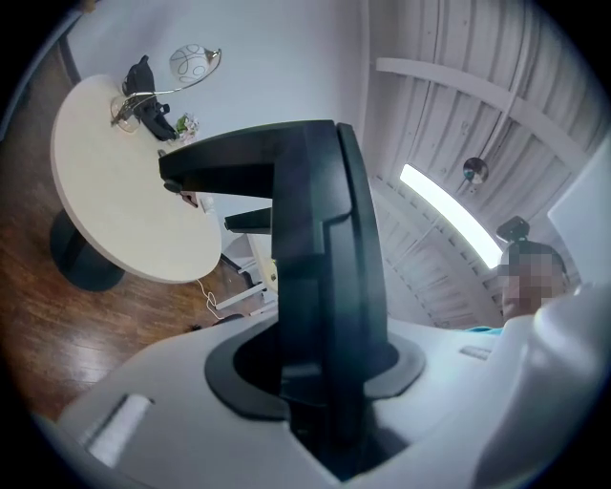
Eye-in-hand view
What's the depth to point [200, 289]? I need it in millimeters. 1318 millimeters
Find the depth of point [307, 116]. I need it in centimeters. 116.4 centimeters
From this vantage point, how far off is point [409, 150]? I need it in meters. 1.350 meters
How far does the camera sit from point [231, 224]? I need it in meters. 0.138 meters
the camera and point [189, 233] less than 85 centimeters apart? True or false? true
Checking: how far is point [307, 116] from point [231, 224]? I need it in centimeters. 161.0 centimeters
